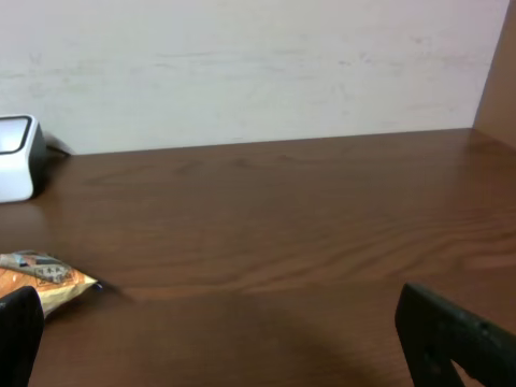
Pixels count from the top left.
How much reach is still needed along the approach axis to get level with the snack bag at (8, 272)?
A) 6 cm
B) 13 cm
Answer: B) 13 cm
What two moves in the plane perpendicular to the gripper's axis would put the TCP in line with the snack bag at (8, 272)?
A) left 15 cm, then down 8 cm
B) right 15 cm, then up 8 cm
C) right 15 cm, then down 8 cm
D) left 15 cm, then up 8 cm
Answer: A) left 15 cm, then down 8 cm
